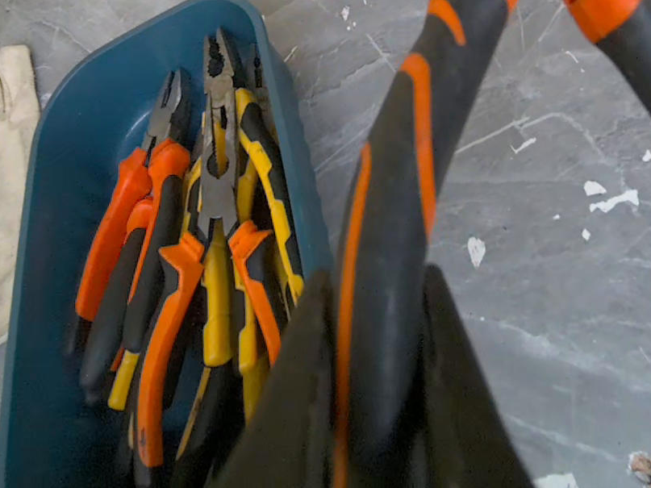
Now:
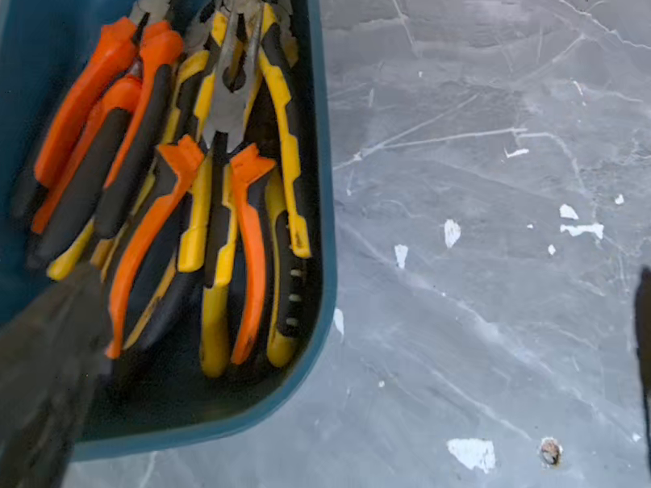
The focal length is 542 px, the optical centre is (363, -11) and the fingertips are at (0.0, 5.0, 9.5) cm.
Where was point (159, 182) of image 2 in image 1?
[165, 282]
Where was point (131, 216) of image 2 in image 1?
[151, 324]
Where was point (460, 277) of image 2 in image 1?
[495, 294]
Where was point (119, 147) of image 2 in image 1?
[137, 262]
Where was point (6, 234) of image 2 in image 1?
[61, 373]
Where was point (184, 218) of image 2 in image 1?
[201, 312]
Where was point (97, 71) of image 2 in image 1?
[119, 202]
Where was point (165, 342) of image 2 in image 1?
[214, 444]
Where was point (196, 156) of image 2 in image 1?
[196, 248]
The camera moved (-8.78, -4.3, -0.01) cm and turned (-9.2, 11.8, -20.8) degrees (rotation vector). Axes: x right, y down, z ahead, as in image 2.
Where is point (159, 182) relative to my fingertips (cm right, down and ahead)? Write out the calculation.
Match in image 1: (165, 282)
Lens distortion: small
Corrected for the turn = (165, 282) rotated by (9.2, -11.8, 20.8) degrees = (-39, 94)
Disparity in x = -39 - 159 = -198 px
Pixels from centre = -39 - 363 = -402 px
Depth = (focal length × move right - pixels from centre × move ahead) / disparity = (542 × (-8.78) - (-402) × (-0.01)) / (-198) = (-4758.76 - 4.02) / (-198) = -4762.78 / (-198) = 24.1 cm
Right of the camera ≈ -9.1 cm
Down from the camera ≈ 8.0 cm
From the fingertips = (right, down, depth) - fingertips = (-9.1, 8.0, 24.1) - (0.0, 5.0, 9.5) = (-9.1, 3.0, 14.6) cm
Would the fingertips close on that exact spot? no
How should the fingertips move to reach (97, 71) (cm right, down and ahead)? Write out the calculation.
Match in image 1: (119, 202)
Lens distortion: small
Corrected for the turn = (119, 202) rotated by (9.2, -11.8, 20.8) degrees = (-69, 1)
Disparity in x = -69 - 97 = -166 px
Pixels from centre = -69 - 363 = -432 px
Depth = (focal length × move right - pixels from centre × move ahead) / disparity = (542 × (-8.78) - (-432) × (-0.01)) / (-166) = (-4758.76 - 4.32) / (-166) = -4763.08 / (-166) = 28.7 cm
Right of the camera ≈ -14.2 cm
Down from the camera ≈ 4.1 cm
From the fingertips = (right, down, depth) - fingertips = (-14.2, 4.1, 28.7) - (0.0, 5.0, 9.5) = (-14.2, -0.9, 19.2) cm
Would the fingertips close on that exact spot? no
